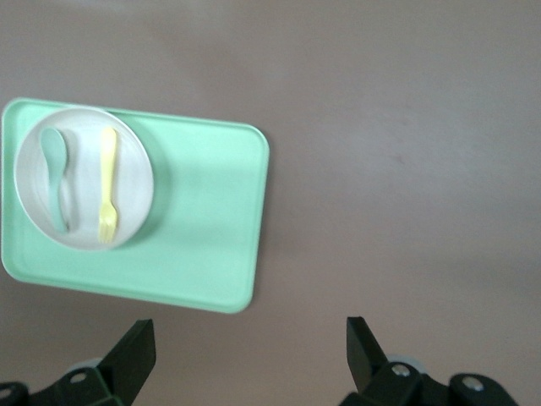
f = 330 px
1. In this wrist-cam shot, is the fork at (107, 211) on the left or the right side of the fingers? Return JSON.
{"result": "left"}
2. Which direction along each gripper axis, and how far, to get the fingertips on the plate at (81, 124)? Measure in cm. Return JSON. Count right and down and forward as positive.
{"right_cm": -25.2, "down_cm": -13.6, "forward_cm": 30.7}
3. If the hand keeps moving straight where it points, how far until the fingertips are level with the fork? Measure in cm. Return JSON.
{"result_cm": 30.5}
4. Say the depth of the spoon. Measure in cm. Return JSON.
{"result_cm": 44.4}
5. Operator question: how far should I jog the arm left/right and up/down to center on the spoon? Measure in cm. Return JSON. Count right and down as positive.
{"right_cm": -28.9, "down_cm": -11.5}
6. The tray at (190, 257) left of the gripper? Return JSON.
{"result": true}
